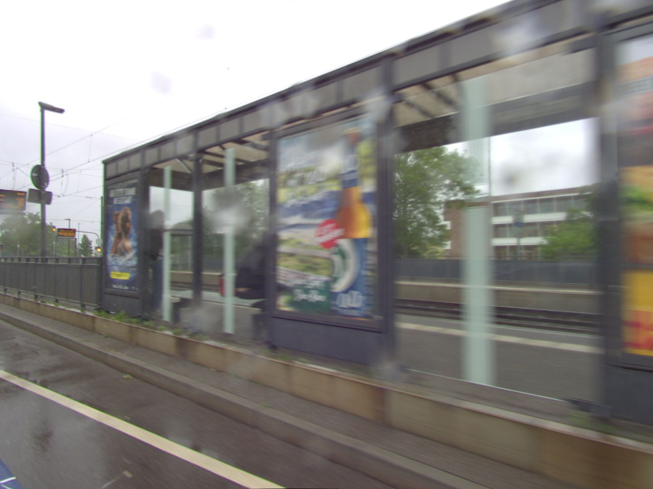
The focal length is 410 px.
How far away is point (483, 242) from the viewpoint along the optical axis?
2875mm

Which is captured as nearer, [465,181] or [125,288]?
[465,181]

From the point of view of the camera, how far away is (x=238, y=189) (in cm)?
450

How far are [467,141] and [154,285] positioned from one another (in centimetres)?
508

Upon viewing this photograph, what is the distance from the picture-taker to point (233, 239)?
4.54 m

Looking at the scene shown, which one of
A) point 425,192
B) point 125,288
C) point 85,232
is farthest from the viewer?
point 85,232

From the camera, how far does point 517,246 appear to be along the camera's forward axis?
263cm

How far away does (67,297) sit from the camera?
771cm

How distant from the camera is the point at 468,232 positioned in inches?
115

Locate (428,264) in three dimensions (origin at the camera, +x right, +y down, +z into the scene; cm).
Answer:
(1032, 196, 4214)

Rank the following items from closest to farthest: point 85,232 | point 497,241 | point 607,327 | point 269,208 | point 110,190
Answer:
point 497,241, point 269,208, point 110,190, point 607,327, point 85,232

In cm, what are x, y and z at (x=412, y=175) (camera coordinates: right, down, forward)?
(615, -480, 2964)

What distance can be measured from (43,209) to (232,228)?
7.53 metres

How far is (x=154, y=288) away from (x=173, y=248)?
1.16m

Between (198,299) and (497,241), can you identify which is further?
(198,299)

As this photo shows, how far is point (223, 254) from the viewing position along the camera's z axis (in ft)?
15.1

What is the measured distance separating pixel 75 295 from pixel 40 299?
2334mm

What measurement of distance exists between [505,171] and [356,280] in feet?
4.54

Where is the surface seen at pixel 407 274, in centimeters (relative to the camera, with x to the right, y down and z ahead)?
(319, 115, 1633)

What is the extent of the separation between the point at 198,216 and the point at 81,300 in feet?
12.8

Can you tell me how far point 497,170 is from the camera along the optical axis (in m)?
2.83

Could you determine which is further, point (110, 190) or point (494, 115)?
point (110, 190)

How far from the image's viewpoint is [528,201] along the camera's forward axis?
269cm
